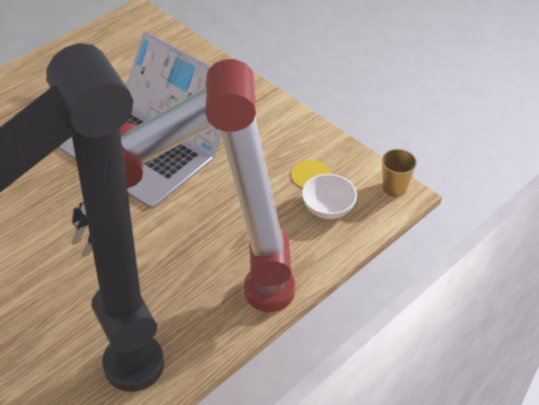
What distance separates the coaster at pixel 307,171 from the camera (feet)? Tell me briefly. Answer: Looking through the camera, the coaster at pixel 307,171 is about 7.0 ft away.
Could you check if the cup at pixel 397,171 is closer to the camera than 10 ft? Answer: yes
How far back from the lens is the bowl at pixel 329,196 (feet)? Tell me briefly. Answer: In this image, the depth of the bowl at pixel 329,196 is roughly 6.8 ft.
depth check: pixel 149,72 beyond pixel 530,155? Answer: no
